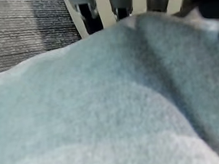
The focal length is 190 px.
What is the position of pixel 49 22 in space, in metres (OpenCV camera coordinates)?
(-0.158, -0.159, 0.584)

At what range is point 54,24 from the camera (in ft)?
1.93

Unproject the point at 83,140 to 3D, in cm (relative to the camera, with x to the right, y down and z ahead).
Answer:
(-1.1, 2.7, 8.8)

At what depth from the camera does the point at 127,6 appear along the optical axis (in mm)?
151

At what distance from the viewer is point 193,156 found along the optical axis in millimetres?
63

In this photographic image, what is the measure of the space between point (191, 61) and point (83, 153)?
6.3 cm

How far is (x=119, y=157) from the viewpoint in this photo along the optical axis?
7.9 centimetres

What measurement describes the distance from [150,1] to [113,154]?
0.11 m

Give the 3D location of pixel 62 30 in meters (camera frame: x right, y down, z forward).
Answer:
(-0.126, -0.143, 0.596)

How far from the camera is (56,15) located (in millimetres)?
598

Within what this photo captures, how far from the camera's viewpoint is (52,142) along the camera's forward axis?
3.69 inches

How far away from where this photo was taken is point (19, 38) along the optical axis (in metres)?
0.55

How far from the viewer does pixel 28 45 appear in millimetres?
554

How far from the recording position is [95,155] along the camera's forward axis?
8.3 cm
